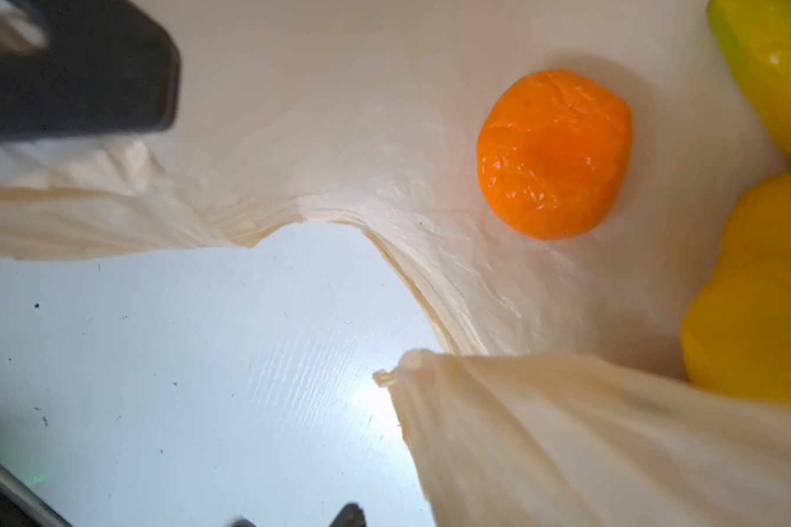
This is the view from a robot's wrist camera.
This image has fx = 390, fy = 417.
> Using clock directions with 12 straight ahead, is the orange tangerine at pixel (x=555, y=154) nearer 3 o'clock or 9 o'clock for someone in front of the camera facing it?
9 o'clock
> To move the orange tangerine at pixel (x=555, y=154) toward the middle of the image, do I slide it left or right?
left
